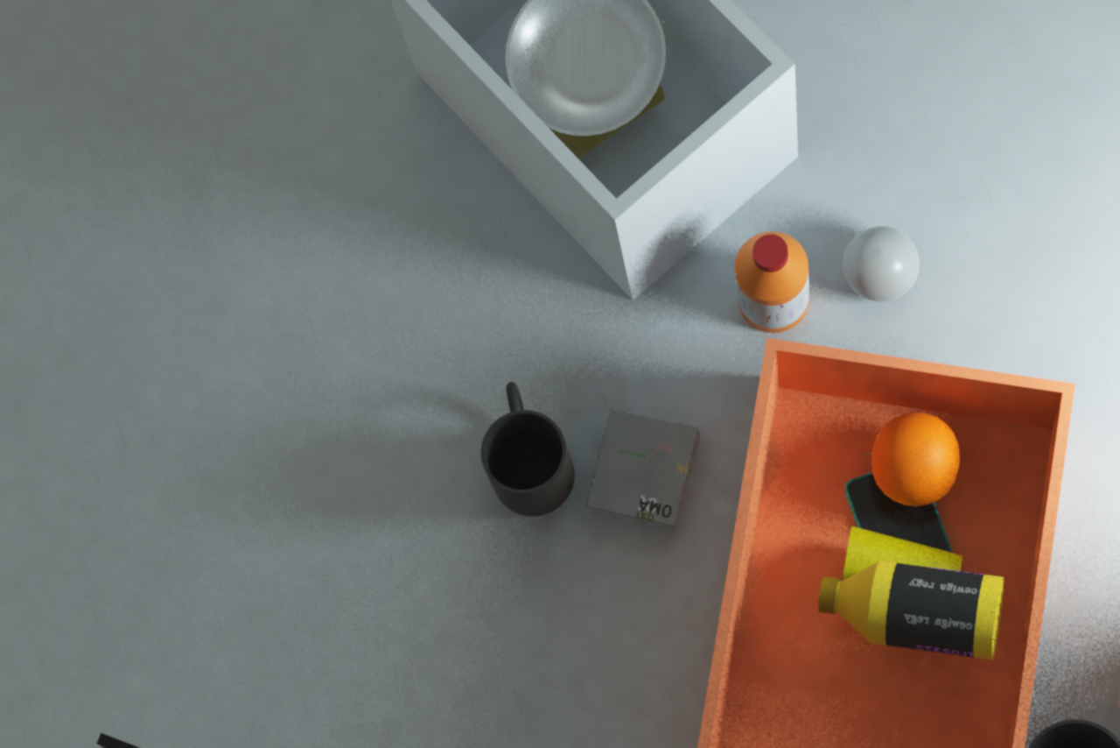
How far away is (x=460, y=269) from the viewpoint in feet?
8.644

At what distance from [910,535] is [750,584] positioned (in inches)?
5.69

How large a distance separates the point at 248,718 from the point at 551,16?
26.12 inches

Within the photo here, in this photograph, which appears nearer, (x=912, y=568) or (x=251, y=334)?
(x=912, y=568)

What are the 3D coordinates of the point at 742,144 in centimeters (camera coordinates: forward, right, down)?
(249.1, 15.6, -19.5)

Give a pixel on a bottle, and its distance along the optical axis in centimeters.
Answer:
(772, 282), 248.8 centimeters

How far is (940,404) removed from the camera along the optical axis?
2.531 m

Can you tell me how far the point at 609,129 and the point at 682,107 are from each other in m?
0.186

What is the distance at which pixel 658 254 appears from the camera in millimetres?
2560

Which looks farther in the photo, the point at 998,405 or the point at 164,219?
the point at 164,219

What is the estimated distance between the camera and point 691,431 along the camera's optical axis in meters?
2.545

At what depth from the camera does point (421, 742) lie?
2.518 meters

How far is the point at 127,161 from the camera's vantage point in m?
2.693

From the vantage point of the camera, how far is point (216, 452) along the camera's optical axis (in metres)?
2.608

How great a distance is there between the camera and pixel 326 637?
255.2 centimetres

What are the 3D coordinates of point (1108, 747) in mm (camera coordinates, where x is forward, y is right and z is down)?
(2396, 450, 306)

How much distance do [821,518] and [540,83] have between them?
0.449m
